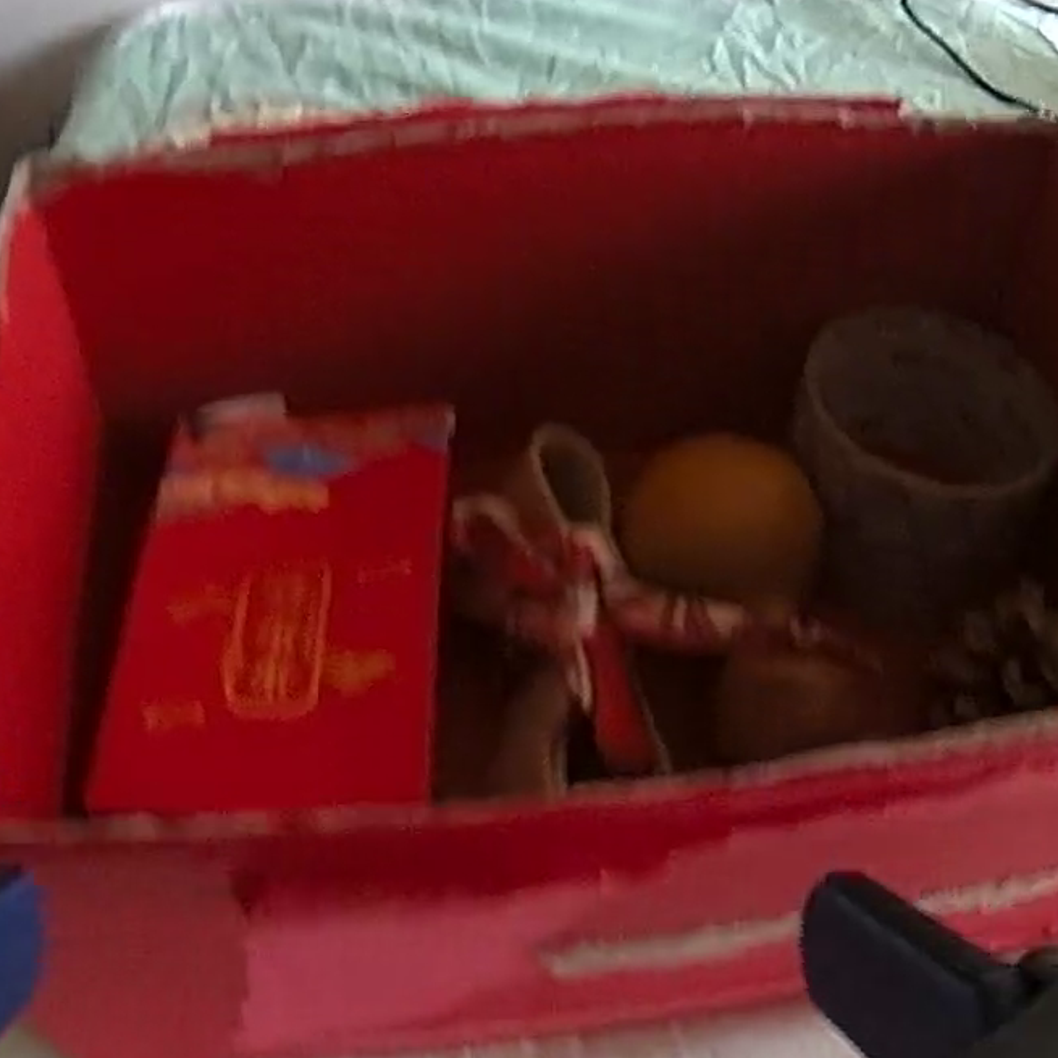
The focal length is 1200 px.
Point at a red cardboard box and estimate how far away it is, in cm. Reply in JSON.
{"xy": [633, 270], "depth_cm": 33.5}
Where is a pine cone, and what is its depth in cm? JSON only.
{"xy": [1020, 656], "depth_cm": 29.7}
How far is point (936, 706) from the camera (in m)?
0.318
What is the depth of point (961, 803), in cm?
19.2
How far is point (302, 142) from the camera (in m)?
0.290
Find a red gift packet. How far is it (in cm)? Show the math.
Pixel: (283, 612)
Opposite edges: (130, 601), (436, 620)
Apparent size = sqrt((436 - 130)^2 + (620 - 601)^2) = 307 px
Physical size: about 8.0 cm
Distance = focal length * physical size / apparent size = 1200 * 8.0 / 307 = 31.3 cm
